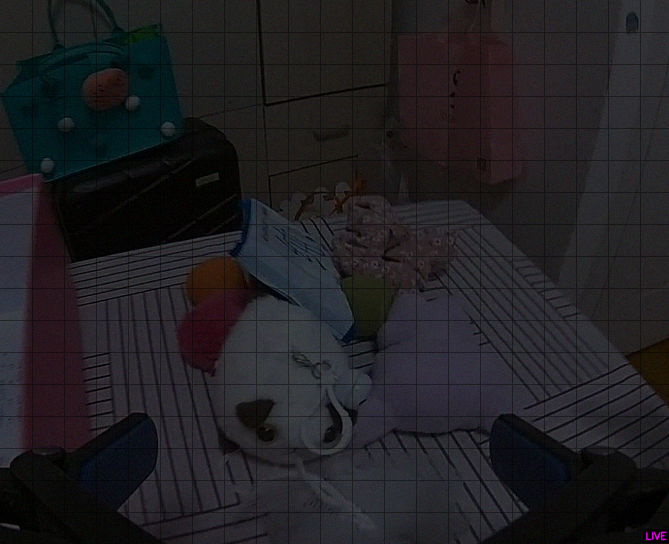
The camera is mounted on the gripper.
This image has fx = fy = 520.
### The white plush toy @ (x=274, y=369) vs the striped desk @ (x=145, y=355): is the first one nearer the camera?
yes

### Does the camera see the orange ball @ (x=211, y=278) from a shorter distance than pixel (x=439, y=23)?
yes

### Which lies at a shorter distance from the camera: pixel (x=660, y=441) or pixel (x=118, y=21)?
pixel (x=660, y=441)

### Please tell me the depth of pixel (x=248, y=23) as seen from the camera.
40.1 inches

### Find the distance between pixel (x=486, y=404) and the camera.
10.7 inches

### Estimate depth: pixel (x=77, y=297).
14.8 inches

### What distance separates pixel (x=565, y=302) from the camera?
15.2 inches

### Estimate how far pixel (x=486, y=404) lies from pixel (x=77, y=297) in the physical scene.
12.2 inches

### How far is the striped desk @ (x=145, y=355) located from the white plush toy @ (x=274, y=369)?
5.2 inches

